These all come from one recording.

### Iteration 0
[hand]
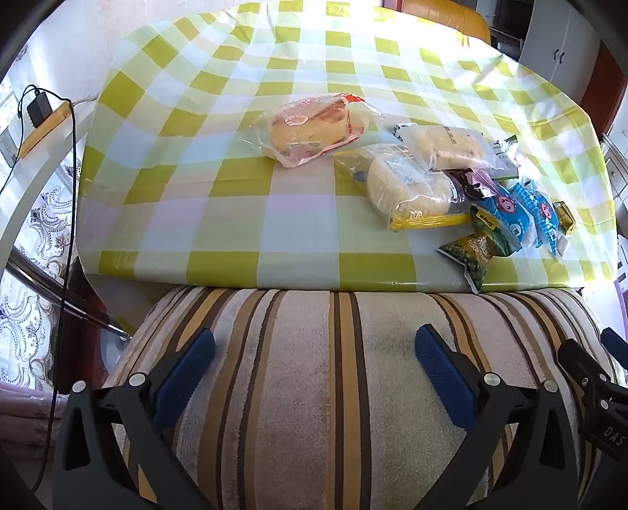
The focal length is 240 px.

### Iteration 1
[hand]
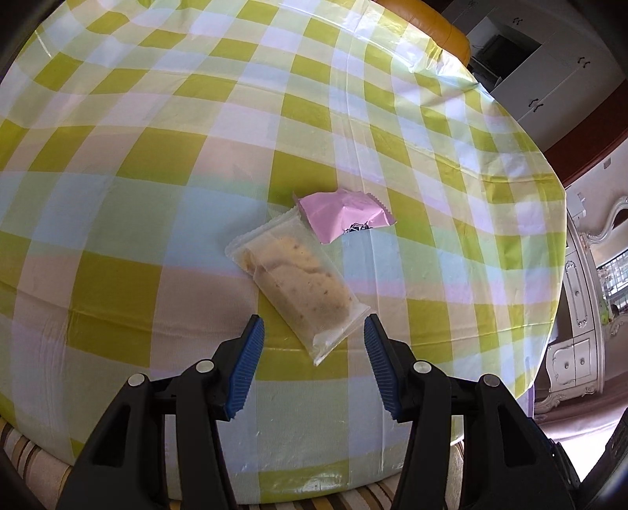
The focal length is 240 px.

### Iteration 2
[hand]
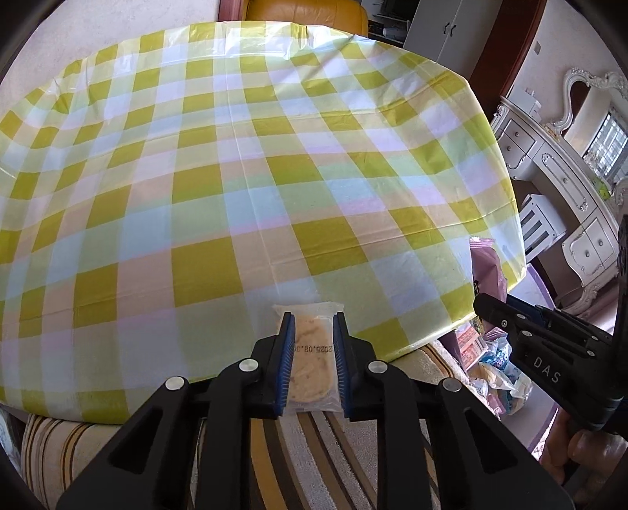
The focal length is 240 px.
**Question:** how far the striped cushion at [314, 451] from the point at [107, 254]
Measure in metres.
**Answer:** 0.236 m

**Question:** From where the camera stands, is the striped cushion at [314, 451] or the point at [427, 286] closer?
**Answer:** the striped cushion at [314, 451]

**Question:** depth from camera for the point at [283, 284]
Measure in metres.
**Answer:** 0.191 m

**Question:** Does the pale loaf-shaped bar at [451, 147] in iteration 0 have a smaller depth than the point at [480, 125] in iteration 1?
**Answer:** yes

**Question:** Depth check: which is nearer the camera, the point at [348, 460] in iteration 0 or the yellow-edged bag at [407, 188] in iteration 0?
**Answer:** the point at [348, 460] in iteration 0

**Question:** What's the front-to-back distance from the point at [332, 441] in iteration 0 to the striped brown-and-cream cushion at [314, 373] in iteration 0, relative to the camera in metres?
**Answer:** 0.025 m

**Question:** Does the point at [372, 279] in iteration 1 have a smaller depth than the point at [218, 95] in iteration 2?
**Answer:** yes

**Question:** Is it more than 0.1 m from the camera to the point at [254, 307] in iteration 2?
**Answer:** yes

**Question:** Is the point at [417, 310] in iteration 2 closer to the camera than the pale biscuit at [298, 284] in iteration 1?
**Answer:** no

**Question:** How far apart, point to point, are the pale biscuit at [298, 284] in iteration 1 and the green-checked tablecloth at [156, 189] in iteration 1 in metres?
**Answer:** 0.111 m

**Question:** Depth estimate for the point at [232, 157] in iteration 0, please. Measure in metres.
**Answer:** 0.226 m

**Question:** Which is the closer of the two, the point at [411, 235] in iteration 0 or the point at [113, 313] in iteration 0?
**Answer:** the point at [411, 235] in iteration 0

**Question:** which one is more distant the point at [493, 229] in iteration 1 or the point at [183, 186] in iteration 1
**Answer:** the point at [493, 229] in iteration 1

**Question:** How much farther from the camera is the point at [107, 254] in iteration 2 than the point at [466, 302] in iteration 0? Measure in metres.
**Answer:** 0.037 m

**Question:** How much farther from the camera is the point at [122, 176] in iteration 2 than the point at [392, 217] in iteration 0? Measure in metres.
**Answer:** 0.067 m

